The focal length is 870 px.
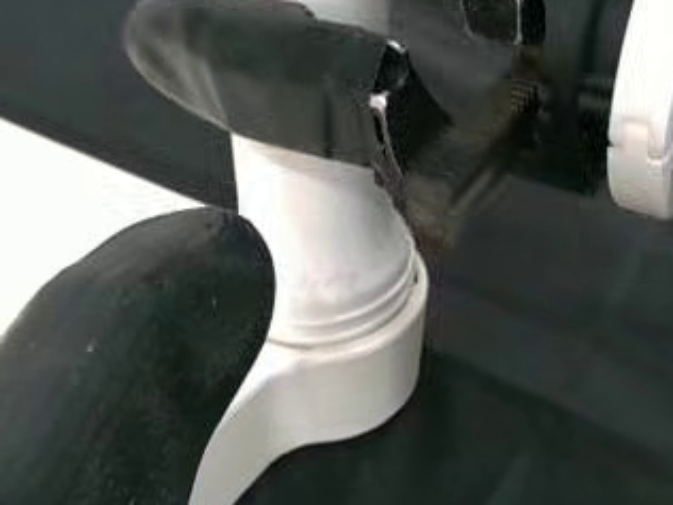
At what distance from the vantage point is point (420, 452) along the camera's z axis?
25.1 centimetres

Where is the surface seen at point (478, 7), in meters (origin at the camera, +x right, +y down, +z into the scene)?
(0.025, -0.044, 0.152)

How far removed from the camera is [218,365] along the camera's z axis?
8.9cm

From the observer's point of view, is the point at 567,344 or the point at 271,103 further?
the point at 567,344

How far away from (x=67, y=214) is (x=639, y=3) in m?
0.221

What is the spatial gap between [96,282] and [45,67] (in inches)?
12.81

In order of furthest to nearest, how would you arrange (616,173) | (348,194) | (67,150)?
(67,150), (348,194), (616,173)

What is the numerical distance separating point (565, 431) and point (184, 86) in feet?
0.478

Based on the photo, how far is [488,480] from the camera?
0.793 ft

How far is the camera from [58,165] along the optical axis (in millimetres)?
323

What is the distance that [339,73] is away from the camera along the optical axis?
152mm

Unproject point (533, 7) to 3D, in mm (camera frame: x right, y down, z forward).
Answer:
(34, -42, 144)

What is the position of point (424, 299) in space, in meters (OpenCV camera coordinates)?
(0.026, 0.013, 0.251)

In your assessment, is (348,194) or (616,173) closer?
(616,173)

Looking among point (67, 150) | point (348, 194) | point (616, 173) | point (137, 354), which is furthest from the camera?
point (67, 150)

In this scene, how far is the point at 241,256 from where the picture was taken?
95 millimetres

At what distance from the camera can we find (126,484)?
7.0 cm

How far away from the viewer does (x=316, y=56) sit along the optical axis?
0.157 metres

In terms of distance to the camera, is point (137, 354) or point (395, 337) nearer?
point (137, 354)

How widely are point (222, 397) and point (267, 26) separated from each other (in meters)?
0.095

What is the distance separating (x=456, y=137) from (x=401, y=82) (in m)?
0.014

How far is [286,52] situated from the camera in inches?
6.39
